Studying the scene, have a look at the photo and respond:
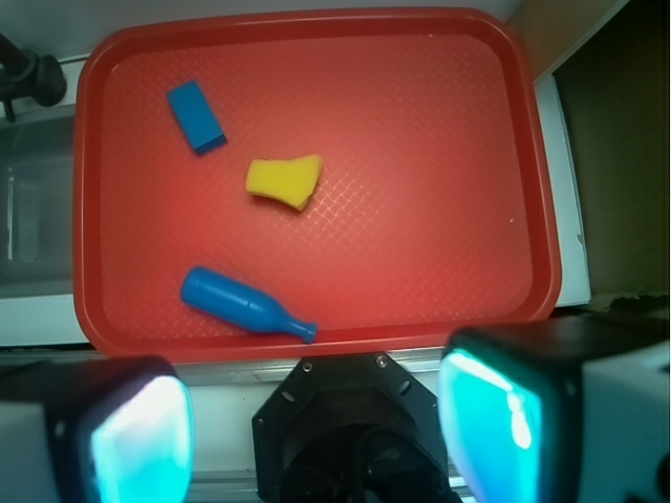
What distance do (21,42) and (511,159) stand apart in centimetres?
46.8

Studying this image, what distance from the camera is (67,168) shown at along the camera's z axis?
309mm

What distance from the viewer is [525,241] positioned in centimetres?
28.9

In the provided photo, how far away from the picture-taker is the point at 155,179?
292mm

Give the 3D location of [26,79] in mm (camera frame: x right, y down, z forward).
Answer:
(-264, -160, 281)

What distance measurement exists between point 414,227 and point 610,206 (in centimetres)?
16.4

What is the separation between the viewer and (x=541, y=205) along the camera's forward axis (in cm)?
28.0

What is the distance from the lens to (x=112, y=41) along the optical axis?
291 mm

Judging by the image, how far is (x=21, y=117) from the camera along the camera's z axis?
312mm

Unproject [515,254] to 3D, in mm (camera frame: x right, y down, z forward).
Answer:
(167, -2, 288)

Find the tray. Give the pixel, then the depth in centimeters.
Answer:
(314, 27), 29.5 centimeters

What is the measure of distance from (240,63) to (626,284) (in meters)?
0.377

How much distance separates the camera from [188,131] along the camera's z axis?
28.7 centimetres

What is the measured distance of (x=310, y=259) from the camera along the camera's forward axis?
11.27 inches

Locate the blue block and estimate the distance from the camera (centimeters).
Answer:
(196, 116), 28.9 centimeters

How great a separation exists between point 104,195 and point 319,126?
7.69 inches
